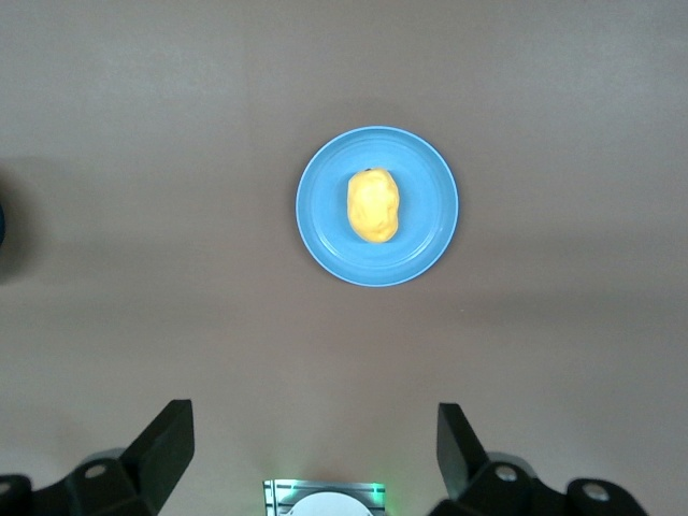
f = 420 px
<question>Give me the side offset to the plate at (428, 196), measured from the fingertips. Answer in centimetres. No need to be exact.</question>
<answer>right 12</answer>
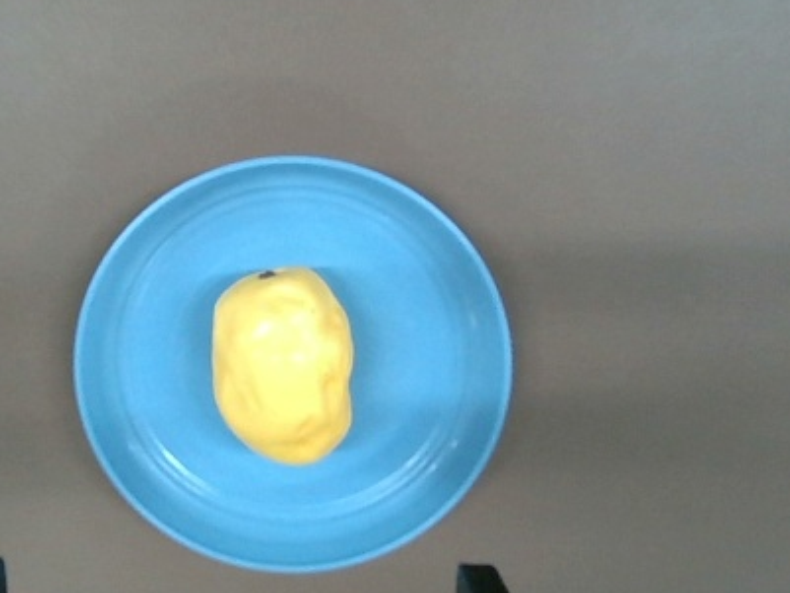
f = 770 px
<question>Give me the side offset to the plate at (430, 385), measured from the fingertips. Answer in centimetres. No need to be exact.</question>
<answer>right 8</answer>
